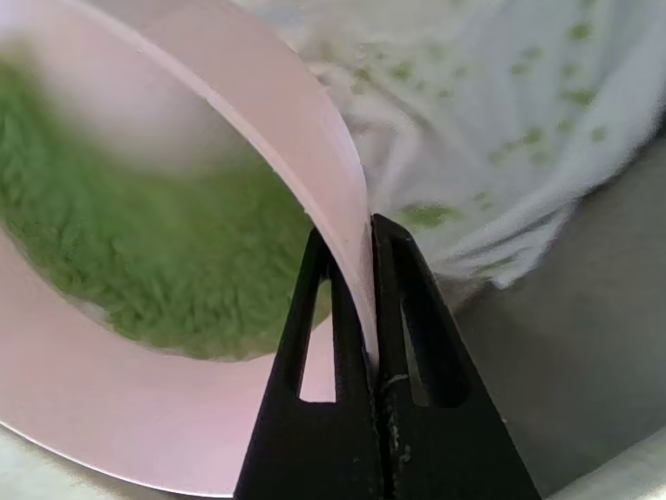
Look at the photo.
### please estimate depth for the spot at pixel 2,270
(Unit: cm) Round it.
I'd estimate 17 centimeters.

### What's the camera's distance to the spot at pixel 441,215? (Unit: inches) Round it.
Its depth is about 14 inches.

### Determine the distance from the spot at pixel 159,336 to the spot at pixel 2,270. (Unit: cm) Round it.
Approximately 5 centimeters.

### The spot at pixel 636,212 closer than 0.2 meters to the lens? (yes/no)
No.

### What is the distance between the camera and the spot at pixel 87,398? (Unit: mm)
168 millimeters or so.

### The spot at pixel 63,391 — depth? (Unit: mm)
Roughly 166 millimeters from the viewpoint.

